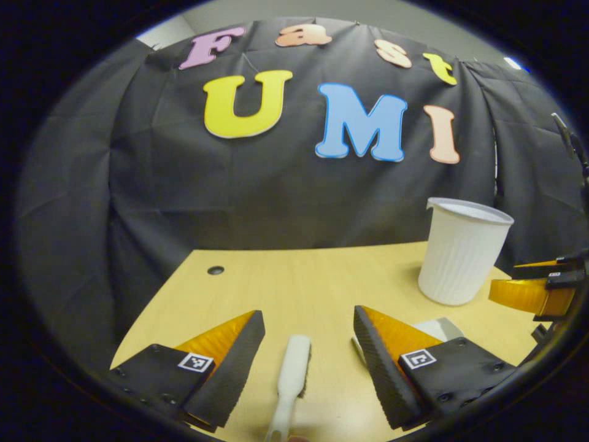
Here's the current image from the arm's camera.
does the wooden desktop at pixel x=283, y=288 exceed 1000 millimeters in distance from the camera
no
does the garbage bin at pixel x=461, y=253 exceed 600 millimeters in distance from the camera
no
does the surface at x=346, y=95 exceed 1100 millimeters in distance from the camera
no
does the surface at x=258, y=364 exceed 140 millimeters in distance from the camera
yes
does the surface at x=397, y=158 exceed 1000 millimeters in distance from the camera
no
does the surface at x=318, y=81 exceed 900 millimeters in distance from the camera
no
